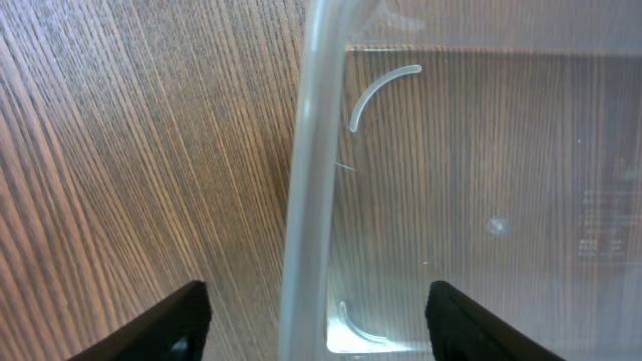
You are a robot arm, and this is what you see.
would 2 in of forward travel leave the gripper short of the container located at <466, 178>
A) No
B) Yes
B) Yes
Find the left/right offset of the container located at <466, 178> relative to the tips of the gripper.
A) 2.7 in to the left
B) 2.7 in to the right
B) 2.7 in to the right
